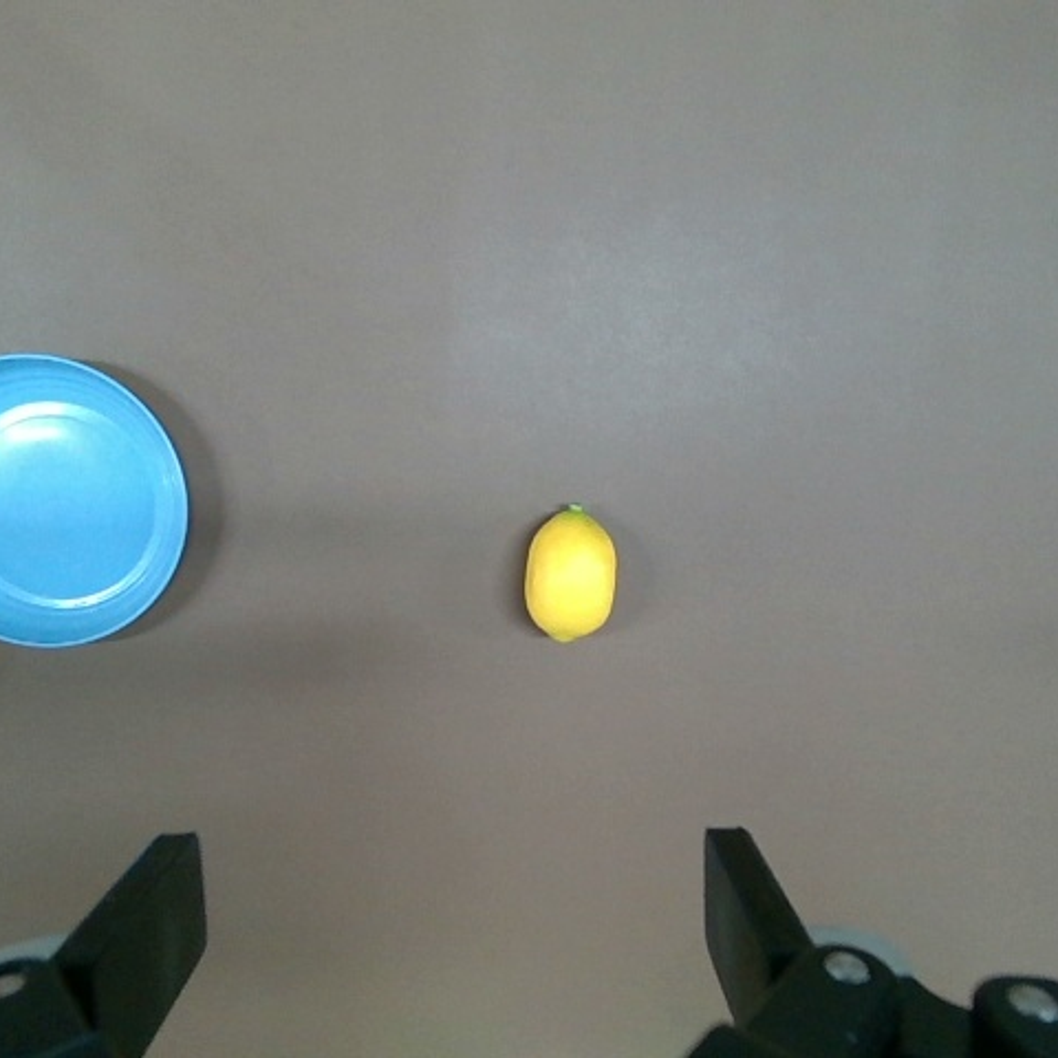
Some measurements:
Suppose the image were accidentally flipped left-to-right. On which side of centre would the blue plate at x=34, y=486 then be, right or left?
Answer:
right
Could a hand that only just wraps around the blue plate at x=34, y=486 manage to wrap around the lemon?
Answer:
yes
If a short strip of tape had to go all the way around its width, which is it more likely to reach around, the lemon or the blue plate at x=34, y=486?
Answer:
the lemon
